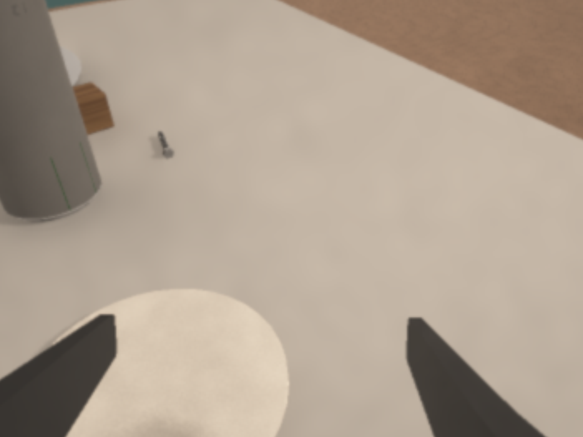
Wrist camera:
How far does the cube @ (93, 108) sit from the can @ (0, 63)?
roughly 12.6 cm
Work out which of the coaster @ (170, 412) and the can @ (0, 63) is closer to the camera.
the coaster
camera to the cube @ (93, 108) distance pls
roughly 35.8 cm
